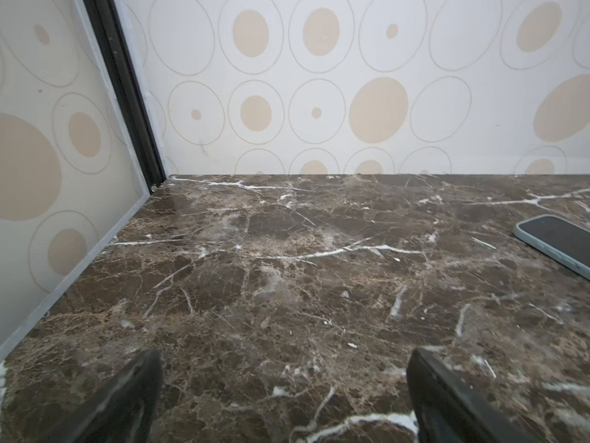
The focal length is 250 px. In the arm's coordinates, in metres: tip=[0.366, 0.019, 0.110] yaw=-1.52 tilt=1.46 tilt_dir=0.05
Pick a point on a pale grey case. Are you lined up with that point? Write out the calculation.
Pale grey case: at (550, 250)
Going straight down, the gripper lands: below the image
Offset right in the image ≈ 0.306 m
Offset up in the image ≈ 0.164 m
Image right, in the arm's axes = (cos(yaw), sin(yaw)) = (cos(-1.52), sin(-1.52)) = (0.051, -0.999)
Image up, in the arm's axes = (-sin(yaw), cos(yaw)) = (0.999, 0.051)
Move = offset right × image right + offset up × image up = 0.306 × (0.051, -0.999) + 0.164 × (0.999, 0.051) = (0.179, -0.297) m
Goal = tip + move = (0.366, 0.019) + (0.179, -0.297) = (0.545, -0.278) m
Distance to move = √(0.179² + (-0.297)²) = 0.347 m
Lined up (within 0.02 m)? 0.347 ≥ 0.02, so no
